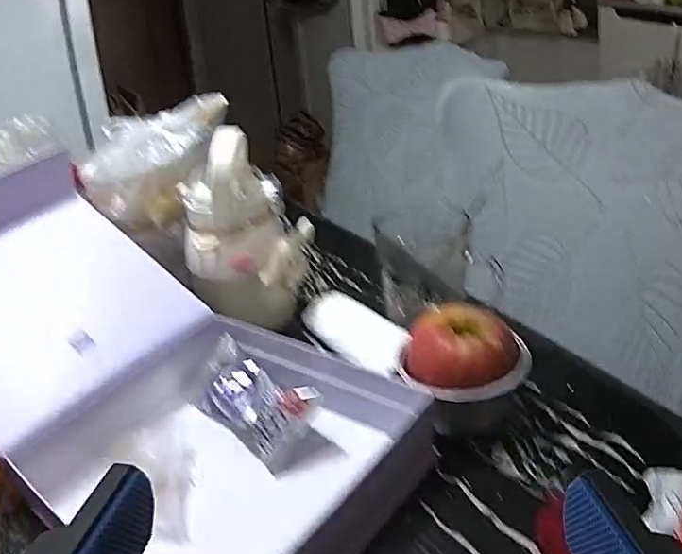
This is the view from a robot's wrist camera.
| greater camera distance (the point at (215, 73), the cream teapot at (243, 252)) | the point at (215, 73) |
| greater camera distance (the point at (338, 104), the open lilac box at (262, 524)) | the point at (338, 104) |
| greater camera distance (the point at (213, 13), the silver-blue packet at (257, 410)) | the point at (213, 13) |
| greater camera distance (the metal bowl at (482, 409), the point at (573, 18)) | the point at (573, 18) |
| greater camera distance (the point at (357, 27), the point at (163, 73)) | the point at (163, 73) |
